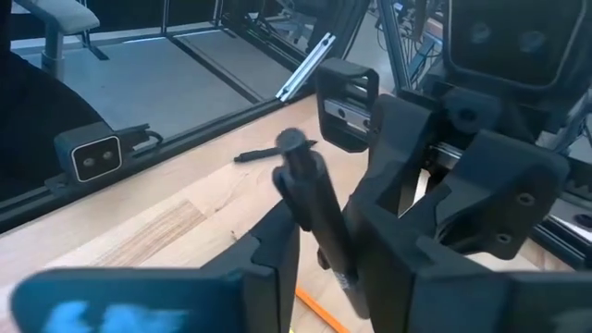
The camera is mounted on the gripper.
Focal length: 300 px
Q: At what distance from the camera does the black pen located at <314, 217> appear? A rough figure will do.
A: 8 centimetres
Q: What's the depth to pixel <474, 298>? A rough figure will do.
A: 4 centimetres
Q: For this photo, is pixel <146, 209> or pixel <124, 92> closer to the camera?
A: pixel <146, 209>
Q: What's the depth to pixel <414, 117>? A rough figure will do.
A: 13 centimetres
